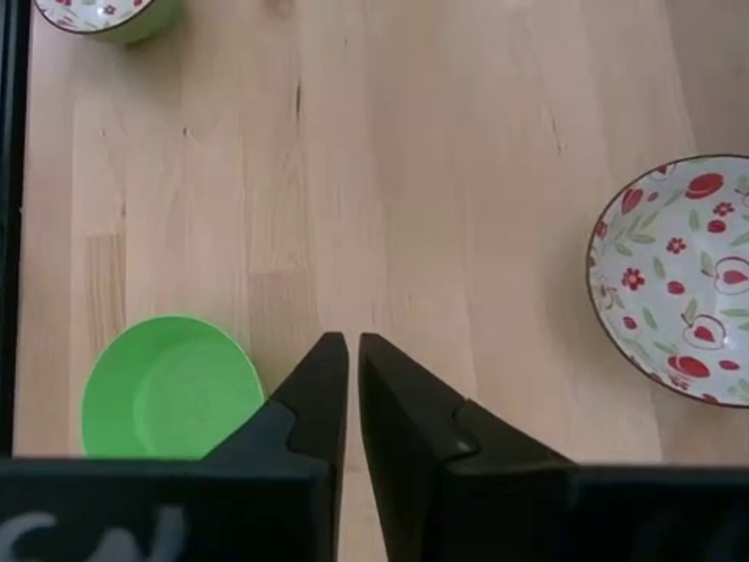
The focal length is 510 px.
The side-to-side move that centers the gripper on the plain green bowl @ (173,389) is 10.3 cm to the left.
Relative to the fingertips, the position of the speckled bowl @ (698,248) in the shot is higher.
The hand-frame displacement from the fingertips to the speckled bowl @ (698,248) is 20.9 cm to the right, 2.5 cm down and 17.4 cm forward.
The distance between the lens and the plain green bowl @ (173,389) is 34.6 cm.
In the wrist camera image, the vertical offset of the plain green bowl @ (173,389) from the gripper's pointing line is 13.5 cm down.
